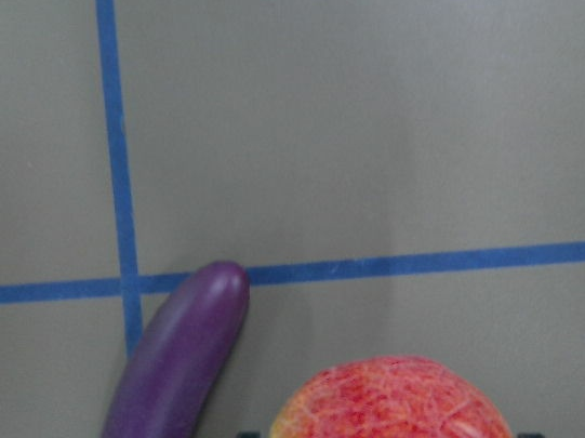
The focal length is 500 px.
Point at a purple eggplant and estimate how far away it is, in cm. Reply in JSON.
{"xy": [176, 361], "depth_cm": 22.7}
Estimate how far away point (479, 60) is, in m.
0.252
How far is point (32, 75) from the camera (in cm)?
27.0
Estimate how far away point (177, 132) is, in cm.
26.3
